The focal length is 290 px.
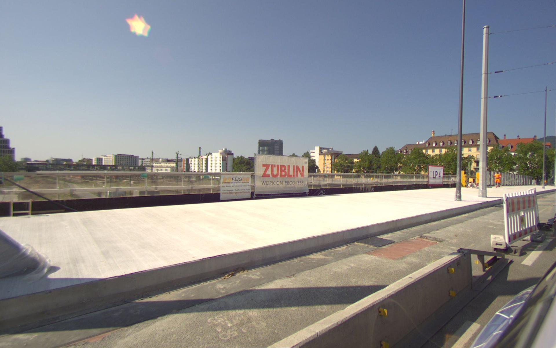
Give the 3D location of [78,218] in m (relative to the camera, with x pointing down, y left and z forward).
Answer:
(1.10, 4.67, 6.86)

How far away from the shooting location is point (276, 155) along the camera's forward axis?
13228mm

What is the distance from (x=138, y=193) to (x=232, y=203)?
3.13 meters

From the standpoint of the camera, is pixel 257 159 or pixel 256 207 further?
pixel 257 159

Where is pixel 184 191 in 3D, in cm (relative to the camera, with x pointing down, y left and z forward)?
(73, 327, 1049)

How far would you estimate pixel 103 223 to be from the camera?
652 cm

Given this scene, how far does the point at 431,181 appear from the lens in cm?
2472

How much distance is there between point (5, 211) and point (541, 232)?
13.8 meters

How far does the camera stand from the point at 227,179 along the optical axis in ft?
38.3

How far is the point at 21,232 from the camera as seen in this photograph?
5428 mm

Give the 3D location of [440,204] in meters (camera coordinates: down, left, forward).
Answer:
(1.34, -6.80, 11.80)

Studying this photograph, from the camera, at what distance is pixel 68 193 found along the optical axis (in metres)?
8.22

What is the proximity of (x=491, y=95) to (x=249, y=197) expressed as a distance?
15221mm

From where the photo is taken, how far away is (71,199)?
8259 mm

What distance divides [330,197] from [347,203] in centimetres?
205

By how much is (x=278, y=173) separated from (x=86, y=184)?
7462mm

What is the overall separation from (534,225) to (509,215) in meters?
1.89

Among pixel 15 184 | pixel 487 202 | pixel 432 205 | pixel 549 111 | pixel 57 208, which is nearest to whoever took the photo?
pixel 15 184

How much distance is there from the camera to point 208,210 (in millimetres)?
8615

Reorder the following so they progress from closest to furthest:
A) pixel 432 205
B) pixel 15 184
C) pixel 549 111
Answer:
1. pixel 15 184
2. pixel 432 205
3. pixel 549 111

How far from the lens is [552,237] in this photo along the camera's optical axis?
6766 mm

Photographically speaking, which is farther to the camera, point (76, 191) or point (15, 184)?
point (76, 191)

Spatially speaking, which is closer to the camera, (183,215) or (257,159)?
(183,215)
